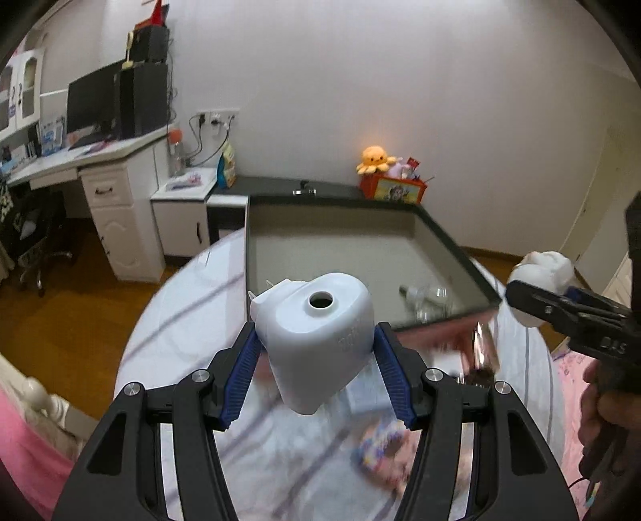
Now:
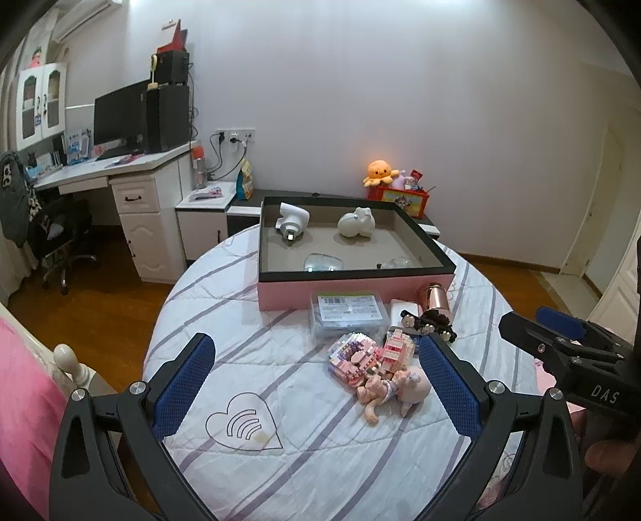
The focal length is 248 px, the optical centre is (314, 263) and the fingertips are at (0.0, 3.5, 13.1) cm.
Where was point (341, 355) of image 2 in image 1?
[378, 452]
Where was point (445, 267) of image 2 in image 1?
[490, 304]
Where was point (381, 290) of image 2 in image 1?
[420, 339]
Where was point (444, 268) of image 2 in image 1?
[489, 305]
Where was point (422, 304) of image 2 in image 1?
[467, 353]
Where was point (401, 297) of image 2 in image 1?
[439, 342]
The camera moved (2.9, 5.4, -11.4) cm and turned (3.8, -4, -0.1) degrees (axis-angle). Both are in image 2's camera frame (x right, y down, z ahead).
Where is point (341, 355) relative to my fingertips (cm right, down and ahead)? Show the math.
Same point in image 1: (378, 452)
Lens distortion: too large to triangulate
Estimated depth ≈ 23.3 cm
Right of the camera ≈ 2.6 cm
Down from the camera ≈ 9.2 cm
Offset = (right, down, depth) - fingertips = (2.6, 9.2, 23.3) - (0.0, 3.5, 13.1) = (2.6, 5.7, 10.2) cm
If I closed now, would that point be between the fingertips? no
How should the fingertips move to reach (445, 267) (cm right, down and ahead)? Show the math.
Same point in image 1: (490, 304)
Lens distortion: too large to triangulate
Estimated depth ≈ 32.1 cm
Right of the camera ≈ 18.9 cm
Down from the camera ≈ 0.6 cm
Offset = (right, down, depth) - fingertips = (18.9, 0.6, 32.1) - (0.0, 3.5, 13.1) = (18.9, -2.9, 19.0) cm
If I closed now, would that point be between the fingertips? no
